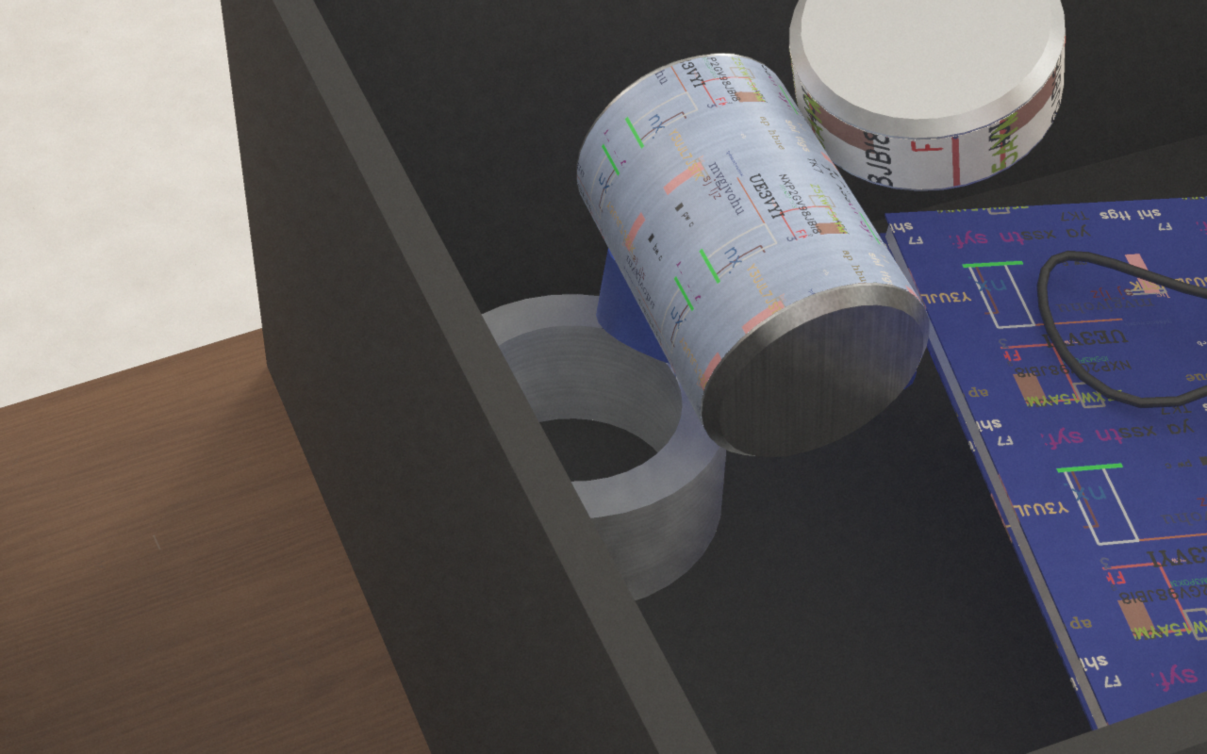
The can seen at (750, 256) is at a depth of 0.623 m.
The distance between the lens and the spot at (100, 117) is 2.346 m.
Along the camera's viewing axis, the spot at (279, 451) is 0.801 m out.
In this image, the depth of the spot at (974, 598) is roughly 0.753 m.
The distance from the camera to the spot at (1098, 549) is 0.662 m.
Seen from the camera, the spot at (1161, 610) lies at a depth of 0.647 m.
